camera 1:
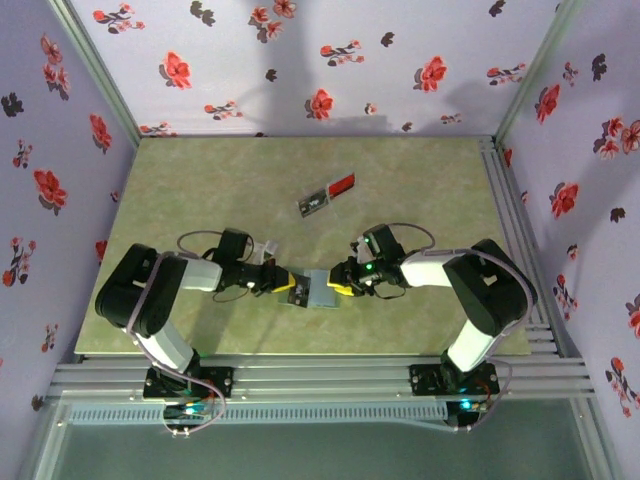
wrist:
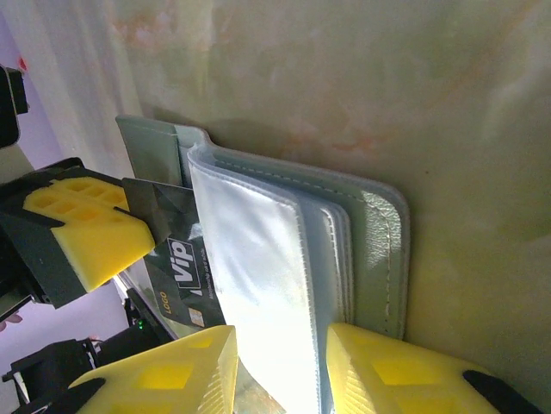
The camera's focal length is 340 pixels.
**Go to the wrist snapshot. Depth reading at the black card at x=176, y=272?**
It's 16.3 cm away.

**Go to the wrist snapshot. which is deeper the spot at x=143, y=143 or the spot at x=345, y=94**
Looks like the spot at x=143, y=143.

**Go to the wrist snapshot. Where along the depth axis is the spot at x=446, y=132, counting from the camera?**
5.4 cm.

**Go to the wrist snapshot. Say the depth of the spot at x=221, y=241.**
The spot at x=221, y=241 sits about 11.4 cm away.

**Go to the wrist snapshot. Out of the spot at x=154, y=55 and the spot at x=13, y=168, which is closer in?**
The spot at x=154, y=55 is closer to the camera.

